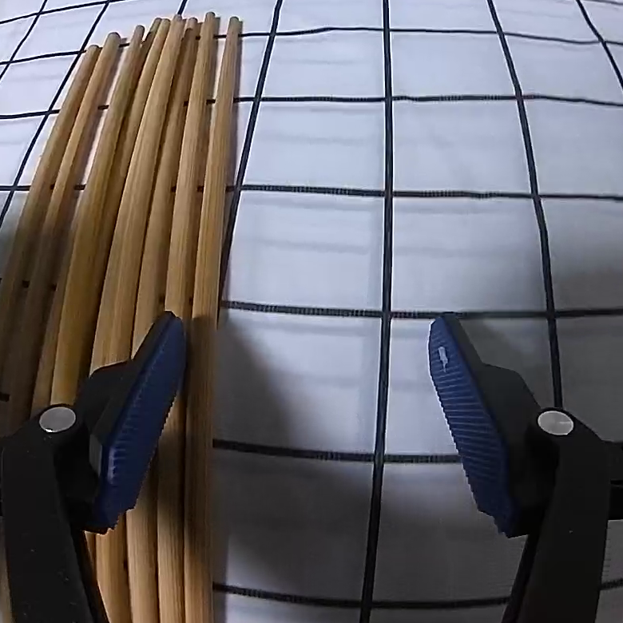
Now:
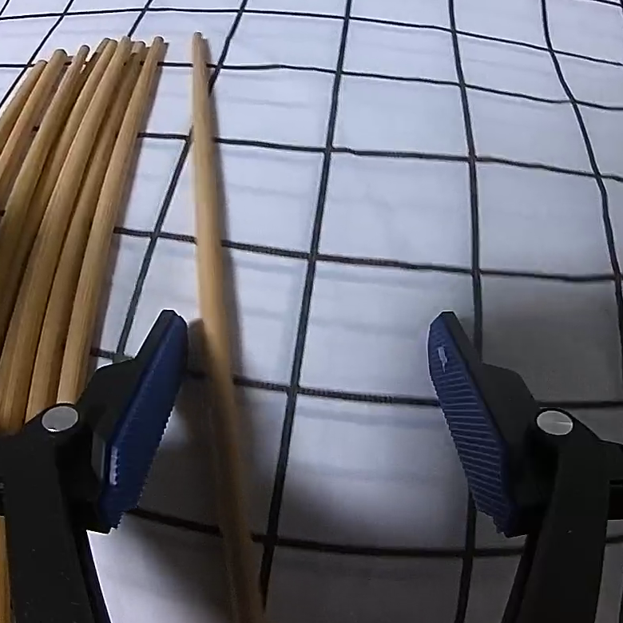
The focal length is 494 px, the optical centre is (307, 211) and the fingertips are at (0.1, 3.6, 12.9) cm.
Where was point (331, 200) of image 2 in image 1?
[398, 143]
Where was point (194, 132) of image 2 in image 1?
[260, 93]
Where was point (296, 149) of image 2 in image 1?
[358, 101]
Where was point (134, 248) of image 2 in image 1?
[220, 202]
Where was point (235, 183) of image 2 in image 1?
[306, 135]
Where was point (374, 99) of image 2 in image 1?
[422, 51]
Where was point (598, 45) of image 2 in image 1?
out of view
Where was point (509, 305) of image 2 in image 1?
[569, 224]
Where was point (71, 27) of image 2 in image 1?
[118, 13]
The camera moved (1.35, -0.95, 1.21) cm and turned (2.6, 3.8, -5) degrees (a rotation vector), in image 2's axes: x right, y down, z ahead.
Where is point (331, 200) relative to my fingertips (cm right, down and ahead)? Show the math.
Match in image 1: (398, 143)
Lens distortion: small
Corrected for the turn = (398, 143) rotated by (-2.6, -3.8, 5) degrees = (369, 173)
Shift in x = 369 - 331 = 38 px
Pixels from centre = 369 - 307 = 62 px
Depth = (focal length * move right - pixels from centre * move ahead) / shift = (494 * 1.35 - 62 * 1.21) / 38 = (666.9 - 75.02) / 38 = 591.88 / 38 = 15.6 cm
Right of the camera = (x - centre x) * depth / focal length = (331 - 307) * 15.6 / 494 = 0.8 cm
Down from the camera = (y - centre y) * depth / focal length = (200 - 211) * 15.6 / 494 = -0.3 cm
From the fingertips = (right, down, depth) - fingertips = (0.8, -0.3, 15.6) - (0.1, 3.6, 12.9) = (0.7, -3.9, 2.7) cm
Between the fingers? no
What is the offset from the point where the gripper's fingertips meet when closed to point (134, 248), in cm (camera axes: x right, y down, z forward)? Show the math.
Match in image 1: (220, 202)
Lens distortion: too large to triangulate
Depth ~ 14.1 cm
Right of the camera ~ -5.2 cm
Down from the camera ~ 1.1 cm
From the fingertips = (right, down, depth) - fingertips = (-5.2, 1.1, 14.1) - (0.1, 3.6, 12.9) = (-5.3, -2.5, 1.2) cm
Between the fingers? no
